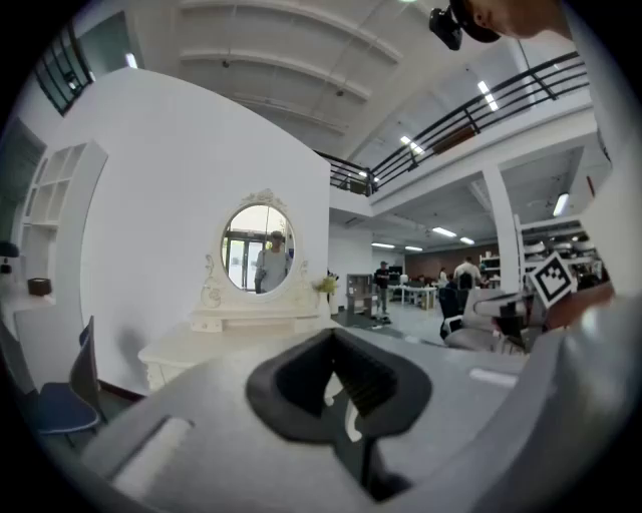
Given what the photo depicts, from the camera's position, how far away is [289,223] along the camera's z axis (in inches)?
41.78

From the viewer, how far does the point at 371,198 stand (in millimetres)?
3444

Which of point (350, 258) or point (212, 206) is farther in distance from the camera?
point (350, 258)

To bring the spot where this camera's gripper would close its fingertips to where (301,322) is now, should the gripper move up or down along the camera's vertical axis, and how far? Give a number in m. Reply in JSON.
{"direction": "down", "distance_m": 0.358}

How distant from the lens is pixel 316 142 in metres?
4.195

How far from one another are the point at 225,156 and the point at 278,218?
0.638m

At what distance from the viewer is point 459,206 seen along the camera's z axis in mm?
3133

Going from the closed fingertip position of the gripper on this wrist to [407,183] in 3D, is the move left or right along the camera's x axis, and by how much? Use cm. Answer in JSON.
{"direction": "right", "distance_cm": 145.0}

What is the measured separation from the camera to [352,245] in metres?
4.772

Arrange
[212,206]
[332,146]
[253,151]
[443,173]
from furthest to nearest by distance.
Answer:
[332,146]
[443,173]
[253,151]
[212,206]

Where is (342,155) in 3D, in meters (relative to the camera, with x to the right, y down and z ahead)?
(0.534, -3.284, 4.541)

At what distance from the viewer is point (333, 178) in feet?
11.073

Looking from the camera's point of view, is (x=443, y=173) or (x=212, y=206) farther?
(x=443, y=173)

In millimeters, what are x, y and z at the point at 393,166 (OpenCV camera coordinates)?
(1590, -2067, 3138)

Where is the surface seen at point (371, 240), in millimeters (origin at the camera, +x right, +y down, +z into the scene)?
(1555, -443, 5096)

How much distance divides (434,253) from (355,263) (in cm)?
346.6

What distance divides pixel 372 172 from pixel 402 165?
889 millimetres

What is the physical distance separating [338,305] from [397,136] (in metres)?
5.428

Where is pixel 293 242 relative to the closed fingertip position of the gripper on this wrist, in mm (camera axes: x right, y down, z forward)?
(-243, -130, 948)

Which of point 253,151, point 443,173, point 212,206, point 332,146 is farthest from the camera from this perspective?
point 332,146

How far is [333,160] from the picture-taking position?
3376mm

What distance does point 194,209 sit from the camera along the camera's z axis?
790mm

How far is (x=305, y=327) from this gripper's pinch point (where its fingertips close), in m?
0.866

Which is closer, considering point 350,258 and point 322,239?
point 322,239

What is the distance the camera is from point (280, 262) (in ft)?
3.444

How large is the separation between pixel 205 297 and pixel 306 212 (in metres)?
0.926

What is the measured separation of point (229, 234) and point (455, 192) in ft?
13.432
